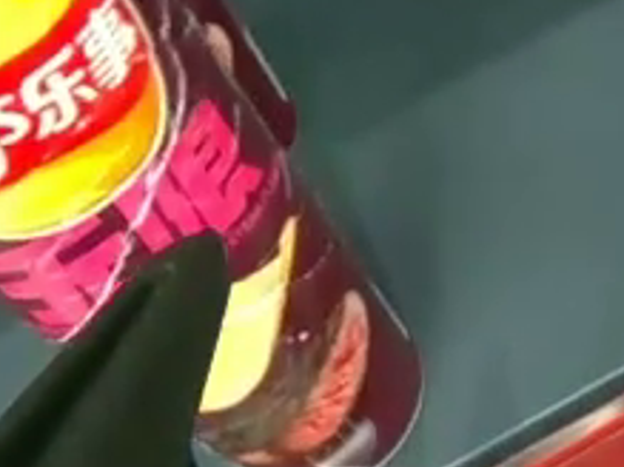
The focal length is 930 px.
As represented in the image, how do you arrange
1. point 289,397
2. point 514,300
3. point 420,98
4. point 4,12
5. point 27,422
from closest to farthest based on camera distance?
point 27,422
point 4,12
point 289,397
point 514,300
point 420,98

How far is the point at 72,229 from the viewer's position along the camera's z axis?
180 millimetres

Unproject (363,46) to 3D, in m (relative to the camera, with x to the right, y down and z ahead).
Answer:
(0.021, -0.073, 0.384)

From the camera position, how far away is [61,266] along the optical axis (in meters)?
0.18

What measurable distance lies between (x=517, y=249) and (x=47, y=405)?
0.737 ft

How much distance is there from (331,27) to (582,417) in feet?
0.67

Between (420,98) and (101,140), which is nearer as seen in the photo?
(101,140)

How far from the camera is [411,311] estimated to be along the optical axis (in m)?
0.30

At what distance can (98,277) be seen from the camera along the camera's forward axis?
18.9 centimetres

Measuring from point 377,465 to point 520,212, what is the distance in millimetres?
98

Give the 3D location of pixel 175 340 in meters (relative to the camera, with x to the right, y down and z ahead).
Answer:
(-0.015, 0.013, 0.114)

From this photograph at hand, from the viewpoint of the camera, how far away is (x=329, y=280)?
0.23 meters

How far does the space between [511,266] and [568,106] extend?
69 millimetres

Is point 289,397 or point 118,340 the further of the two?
point 289,397

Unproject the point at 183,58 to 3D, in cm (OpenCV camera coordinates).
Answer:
(-2.2, -3.1, 17.9)

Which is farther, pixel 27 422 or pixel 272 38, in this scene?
pixel 272 38

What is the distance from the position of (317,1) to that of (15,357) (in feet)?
0.60

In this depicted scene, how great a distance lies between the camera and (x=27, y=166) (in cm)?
16.7

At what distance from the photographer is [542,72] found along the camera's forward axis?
342mm

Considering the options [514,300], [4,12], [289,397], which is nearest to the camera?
[4,12]

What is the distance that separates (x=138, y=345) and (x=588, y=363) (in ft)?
0.63

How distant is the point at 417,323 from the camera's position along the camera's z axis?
0.988 feet

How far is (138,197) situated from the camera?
181 millimetres
